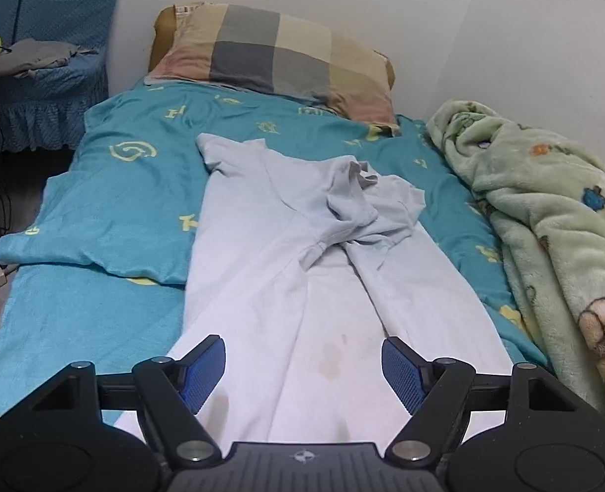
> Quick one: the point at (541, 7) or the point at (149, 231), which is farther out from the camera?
the point at (541, 7)
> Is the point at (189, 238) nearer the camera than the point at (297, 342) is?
no
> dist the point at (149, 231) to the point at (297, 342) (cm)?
approximately 18.8cm
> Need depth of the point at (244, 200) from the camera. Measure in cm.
approximately 40.9cm
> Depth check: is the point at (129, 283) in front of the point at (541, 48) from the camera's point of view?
yes
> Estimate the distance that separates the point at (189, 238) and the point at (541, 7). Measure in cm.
approximately 131.0cm
